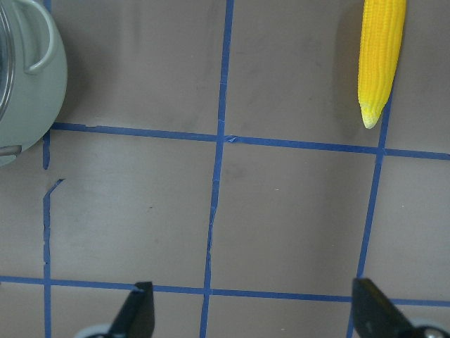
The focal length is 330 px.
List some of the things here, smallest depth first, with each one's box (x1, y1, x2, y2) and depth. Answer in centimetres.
- light green pot: [0, 0, 67, 166], 32.9 cm
- yellow corn cob: [358, 0, 406, 129], 40.7 cm

